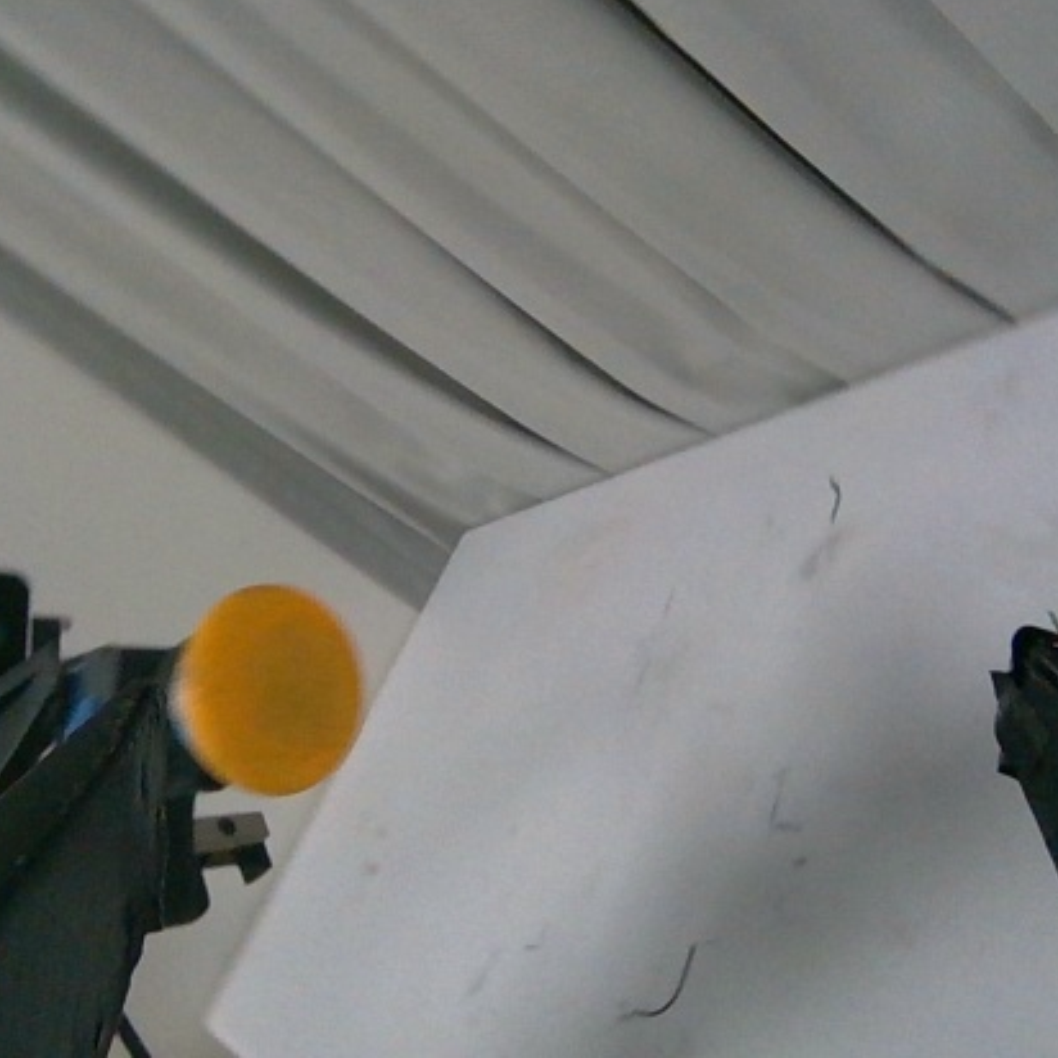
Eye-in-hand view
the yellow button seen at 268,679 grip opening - 3.4cm
